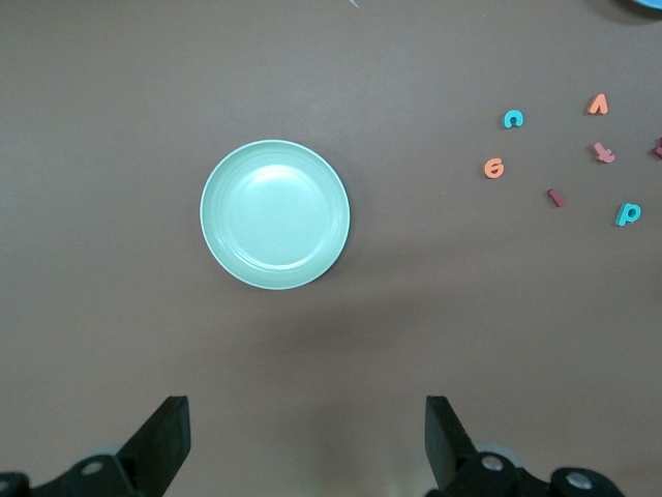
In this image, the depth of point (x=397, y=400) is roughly 60.4 cm.
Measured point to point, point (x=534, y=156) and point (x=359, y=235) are 25.7 cm apart.
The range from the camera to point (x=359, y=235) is 55.6 cm.
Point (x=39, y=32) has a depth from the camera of 50.7 cm.
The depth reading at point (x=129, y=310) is 57.9 cm.
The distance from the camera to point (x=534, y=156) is 53.4 cm.
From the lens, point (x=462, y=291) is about 57.1 cm away.
